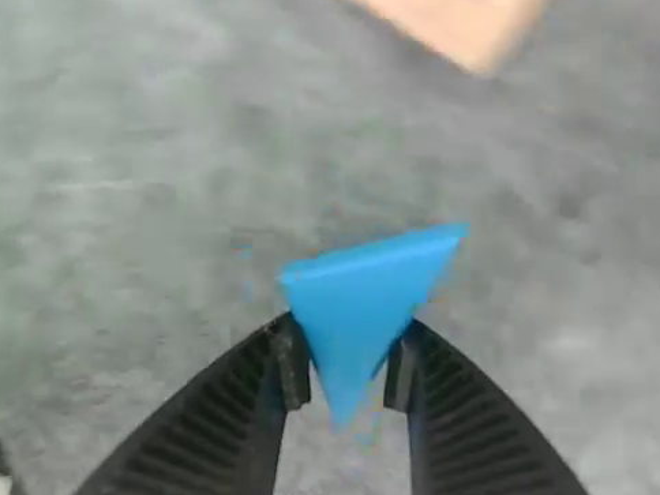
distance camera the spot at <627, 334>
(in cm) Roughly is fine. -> 14 centimetres
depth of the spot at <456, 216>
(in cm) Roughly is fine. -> 13 centimetres
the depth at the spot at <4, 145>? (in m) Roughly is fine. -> 0.11 metres
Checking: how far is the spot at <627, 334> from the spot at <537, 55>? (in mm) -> 71 millimetres
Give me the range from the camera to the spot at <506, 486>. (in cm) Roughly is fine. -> 8 centimetres
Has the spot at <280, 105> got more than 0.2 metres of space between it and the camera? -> no
